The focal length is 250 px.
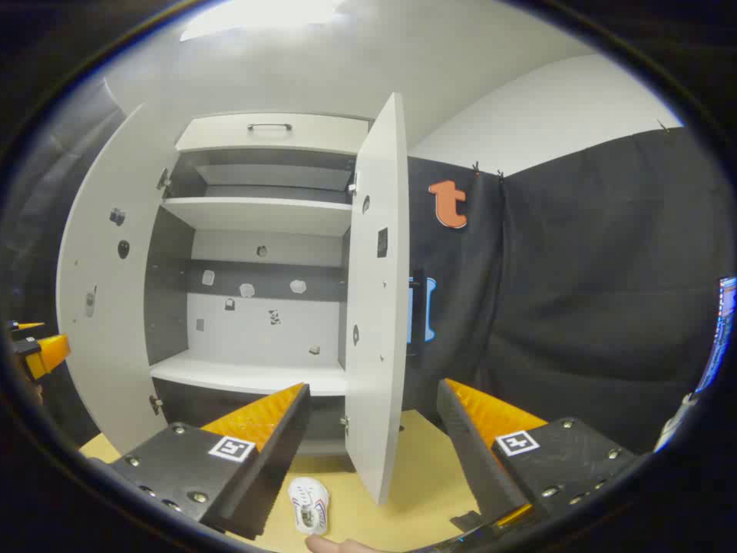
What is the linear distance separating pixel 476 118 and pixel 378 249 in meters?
1.847

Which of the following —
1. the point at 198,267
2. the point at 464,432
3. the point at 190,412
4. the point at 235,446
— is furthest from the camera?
the point at 198,267

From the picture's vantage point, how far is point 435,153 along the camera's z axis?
73.69 inches

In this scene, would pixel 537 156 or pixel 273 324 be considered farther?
pixel 537 156

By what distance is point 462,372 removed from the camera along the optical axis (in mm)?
1033

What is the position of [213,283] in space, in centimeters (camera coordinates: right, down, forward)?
(-47.9, 2.0, 65.8)

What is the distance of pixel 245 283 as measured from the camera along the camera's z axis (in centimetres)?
69.0

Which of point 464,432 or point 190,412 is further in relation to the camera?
point 190,412

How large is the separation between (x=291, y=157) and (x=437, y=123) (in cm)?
196.9

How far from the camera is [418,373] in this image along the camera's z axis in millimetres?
989

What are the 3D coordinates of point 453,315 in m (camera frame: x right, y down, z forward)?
(0.374, 0.193, 1.031)

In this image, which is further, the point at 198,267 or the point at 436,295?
the point at 436,295

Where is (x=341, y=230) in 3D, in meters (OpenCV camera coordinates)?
(-0.079, -0.151, 0.704)

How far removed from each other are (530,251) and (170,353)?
1.396 m

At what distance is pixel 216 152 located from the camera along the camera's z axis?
44.5 centimetres

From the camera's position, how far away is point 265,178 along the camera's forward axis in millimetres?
645

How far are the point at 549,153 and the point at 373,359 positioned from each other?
1337 millimetres

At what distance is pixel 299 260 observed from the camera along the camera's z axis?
0.747 metres

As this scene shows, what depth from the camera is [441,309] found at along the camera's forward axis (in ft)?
3.400

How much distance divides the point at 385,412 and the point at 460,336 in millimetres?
886

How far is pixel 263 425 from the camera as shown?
87 millimetres

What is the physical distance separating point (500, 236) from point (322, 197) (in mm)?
860

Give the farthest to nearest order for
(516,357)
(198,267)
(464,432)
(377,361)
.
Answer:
1. (516,357)
2. (198,267)
3. (377,361)
4. (464,432)
